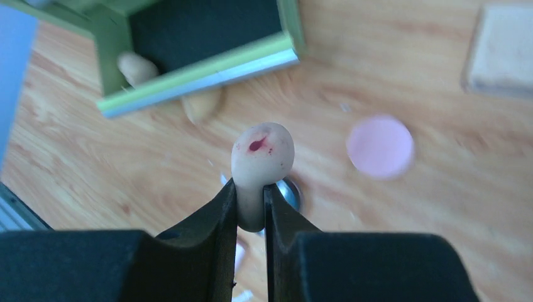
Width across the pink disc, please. 0.054 meters
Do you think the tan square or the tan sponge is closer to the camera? the tan sponge
